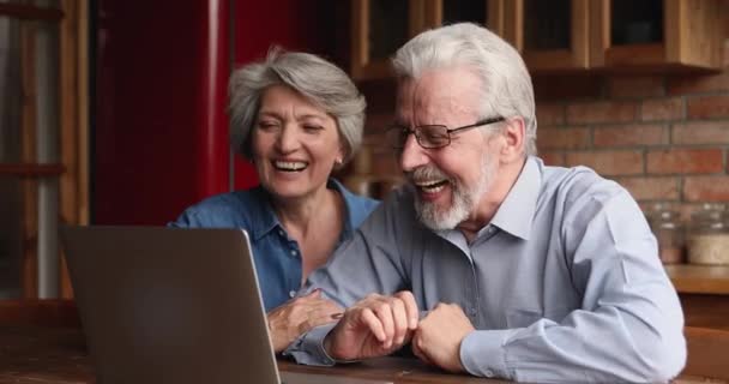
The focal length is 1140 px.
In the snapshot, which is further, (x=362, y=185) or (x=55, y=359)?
(x=362, y=185)

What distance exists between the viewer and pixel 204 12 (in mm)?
3746

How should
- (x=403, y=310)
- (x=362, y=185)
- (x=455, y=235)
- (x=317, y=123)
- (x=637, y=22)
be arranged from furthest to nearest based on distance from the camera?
(x=362, y=185) > (x=637, y=22) > (x=317, y=123) > (x=455, y=235) > (x=403, y=310)

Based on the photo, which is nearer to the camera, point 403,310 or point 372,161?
point 403,310

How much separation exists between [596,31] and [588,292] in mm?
2009

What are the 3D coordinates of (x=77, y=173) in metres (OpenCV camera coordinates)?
(-1.00, -0.06, 3.98)

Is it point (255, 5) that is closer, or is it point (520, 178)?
point (520, 178)

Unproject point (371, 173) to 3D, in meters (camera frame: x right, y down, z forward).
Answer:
(0.03, -0.07, 4.41)

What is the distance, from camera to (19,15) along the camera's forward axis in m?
3.86

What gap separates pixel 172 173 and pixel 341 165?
3.87ft

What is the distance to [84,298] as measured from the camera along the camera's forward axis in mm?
1649

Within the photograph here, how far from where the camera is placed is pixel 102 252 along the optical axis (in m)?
1.56

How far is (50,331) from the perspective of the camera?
2377 millimetres

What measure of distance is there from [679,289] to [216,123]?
61.4 inches

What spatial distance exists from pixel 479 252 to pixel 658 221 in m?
1.84

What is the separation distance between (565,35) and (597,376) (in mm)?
2238

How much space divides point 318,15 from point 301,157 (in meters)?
1.86

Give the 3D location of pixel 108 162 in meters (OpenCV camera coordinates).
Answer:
(-0.88, -0.10, 3.91)

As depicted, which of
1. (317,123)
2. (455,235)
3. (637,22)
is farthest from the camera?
(637,22)

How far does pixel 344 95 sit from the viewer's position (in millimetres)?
2594

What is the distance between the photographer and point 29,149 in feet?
12.8

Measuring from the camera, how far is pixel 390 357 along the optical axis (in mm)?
1934

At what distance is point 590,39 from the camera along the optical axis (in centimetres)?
363
